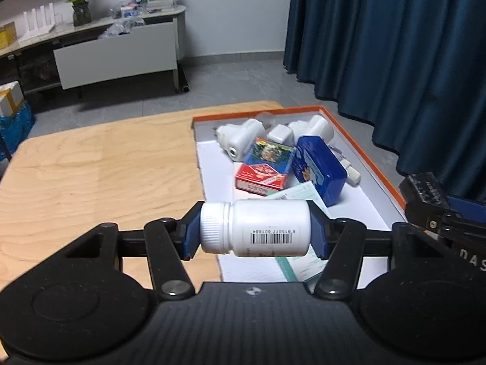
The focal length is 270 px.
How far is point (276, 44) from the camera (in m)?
1.853
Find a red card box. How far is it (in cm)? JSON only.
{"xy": [260, 181], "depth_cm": 30.0}
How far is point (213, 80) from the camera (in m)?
1.590
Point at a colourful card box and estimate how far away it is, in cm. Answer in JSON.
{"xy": [269, 154], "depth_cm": 34.7}
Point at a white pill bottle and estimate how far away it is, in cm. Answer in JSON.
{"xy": [257, 233], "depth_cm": 12.0}
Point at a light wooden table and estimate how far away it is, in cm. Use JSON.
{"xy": [95, 170], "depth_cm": 35.1}
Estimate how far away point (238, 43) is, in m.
1.760
